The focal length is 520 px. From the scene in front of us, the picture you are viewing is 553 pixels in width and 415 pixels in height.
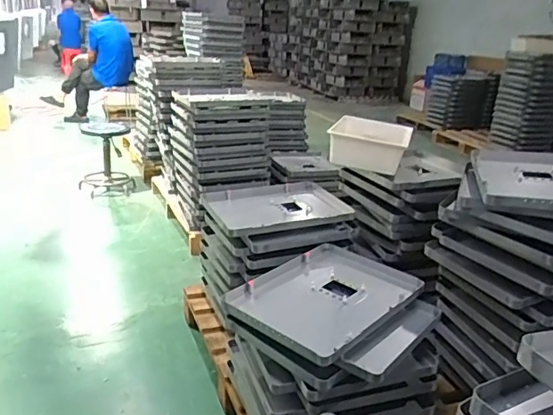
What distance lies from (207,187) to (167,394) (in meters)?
1.18

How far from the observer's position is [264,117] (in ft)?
8.76

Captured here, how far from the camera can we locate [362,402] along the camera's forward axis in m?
1.36

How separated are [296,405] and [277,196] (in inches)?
38.16

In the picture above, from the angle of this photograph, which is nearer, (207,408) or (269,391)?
(269,391)

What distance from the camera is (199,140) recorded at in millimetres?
2588

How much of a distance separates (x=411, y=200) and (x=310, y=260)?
0.44 m

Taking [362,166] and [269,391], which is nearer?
[269,391]

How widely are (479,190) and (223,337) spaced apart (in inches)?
36.54

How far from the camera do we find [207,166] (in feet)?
8.65

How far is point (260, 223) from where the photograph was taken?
5.653ft

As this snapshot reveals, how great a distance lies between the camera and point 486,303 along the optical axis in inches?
56.05

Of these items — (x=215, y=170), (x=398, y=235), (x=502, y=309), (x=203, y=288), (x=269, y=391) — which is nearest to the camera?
(x=269, y=391)

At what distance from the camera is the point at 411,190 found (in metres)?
1.90

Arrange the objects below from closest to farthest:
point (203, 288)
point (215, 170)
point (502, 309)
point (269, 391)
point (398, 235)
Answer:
point (269, 391) → point (502, 309) → point (398, 235) → point (203, 288) → point (215, 170)

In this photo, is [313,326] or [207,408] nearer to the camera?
[313,326]

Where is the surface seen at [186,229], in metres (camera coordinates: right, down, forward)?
(-0.485, 0.117, 2.784)

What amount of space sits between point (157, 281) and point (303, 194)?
2.814 ft

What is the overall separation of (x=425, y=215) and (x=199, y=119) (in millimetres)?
1285

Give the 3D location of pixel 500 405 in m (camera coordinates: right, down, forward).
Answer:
(0.279, 0.247, 0.645)

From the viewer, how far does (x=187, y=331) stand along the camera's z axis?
6.501ft

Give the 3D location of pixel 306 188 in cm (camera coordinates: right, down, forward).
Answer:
(12.0, -7.6, 205.1)

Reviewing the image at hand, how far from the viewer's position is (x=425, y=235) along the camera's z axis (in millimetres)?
1624
